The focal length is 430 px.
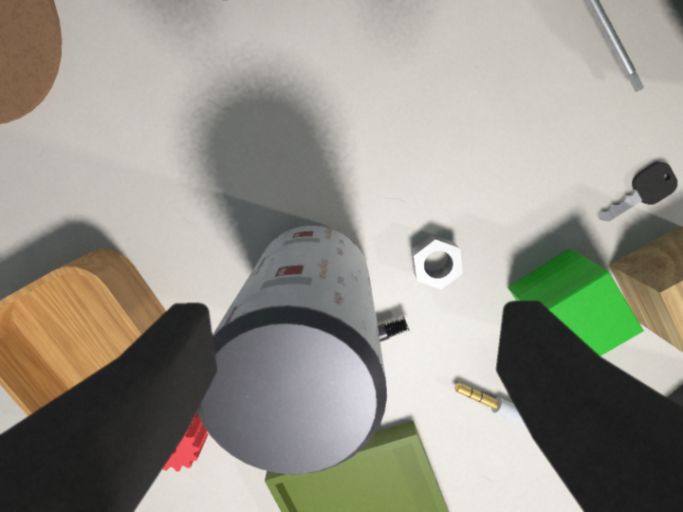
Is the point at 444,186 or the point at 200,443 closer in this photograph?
the point at 444,186

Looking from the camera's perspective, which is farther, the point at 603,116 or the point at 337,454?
the point at 603,116

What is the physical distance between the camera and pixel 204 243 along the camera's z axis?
254 mm

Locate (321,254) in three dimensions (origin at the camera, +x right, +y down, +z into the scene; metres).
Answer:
(-0.009, -0.001, 0.195)

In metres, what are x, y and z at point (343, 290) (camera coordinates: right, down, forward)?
(0.001, 0.013, 0.165)

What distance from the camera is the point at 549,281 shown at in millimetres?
238

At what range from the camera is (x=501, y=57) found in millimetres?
223

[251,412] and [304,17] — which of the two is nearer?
[251,412]

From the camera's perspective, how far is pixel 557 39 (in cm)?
22.1

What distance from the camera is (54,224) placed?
0.251 metres

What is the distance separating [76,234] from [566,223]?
0.285 metres

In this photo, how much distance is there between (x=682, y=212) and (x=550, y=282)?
8.9 cm

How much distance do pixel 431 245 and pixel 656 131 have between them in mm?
135

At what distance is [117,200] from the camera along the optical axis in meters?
0.247

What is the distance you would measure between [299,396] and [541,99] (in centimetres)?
19.7

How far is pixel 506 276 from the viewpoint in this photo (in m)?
0.259

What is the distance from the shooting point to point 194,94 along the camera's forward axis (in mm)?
230
